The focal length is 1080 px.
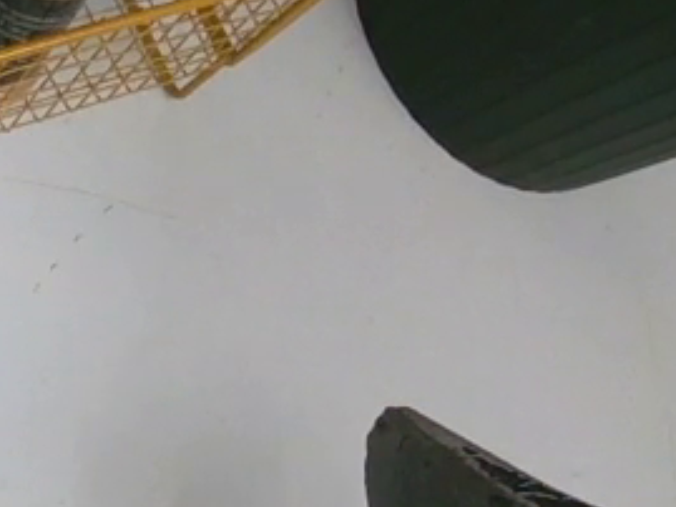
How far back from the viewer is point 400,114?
20.36 inches

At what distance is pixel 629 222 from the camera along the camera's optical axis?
590 millimetres

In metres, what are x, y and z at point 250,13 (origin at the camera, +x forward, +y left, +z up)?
(0.471, 0.039, 0.102)

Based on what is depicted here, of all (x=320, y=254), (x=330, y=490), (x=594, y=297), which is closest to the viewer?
(x=330, y=490)

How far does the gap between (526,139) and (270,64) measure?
11.5 cm

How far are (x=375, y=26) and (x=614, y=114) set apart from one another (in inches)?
4.32

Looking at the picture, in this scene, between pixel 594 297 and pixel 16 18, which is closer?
pixel 16 18

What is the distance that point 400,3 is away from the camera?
50.0 cm

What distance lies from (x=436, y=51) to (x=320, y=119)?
0.186ft

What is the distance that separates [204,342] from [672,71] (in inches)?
7.88

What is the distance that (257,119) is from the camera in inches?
18.37

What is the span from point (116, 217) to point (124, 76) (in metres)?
0.060

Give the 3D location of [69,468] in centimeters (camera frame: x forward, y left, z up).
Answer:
(36.9, 9.4, -7.6)

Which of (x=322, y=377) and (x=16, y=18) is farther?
(x=322, y=377)

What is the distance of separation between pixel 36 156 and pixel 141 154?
0.046 metres

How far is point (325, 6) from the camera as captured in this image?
50.9 cm

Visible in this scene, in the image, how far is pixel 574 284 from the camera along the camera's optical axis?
0.552m

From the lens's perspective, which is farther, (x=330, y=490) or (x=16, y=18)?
(x=330, y=490)

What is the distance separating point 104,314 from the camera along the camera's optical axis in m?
0.395

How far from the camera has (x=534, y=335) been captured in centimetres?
52.7

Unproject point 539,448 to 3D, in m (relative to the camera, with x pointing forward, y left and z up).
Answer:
(0.508, -0.084, -0.086)

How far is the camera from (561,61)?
1.517 feet

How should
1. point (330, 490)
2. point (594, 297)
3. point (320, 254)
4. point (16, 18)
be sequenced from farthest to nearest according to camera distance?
point (594, 297) > point (320, 254) > point (330, 490) > point (16, 18)
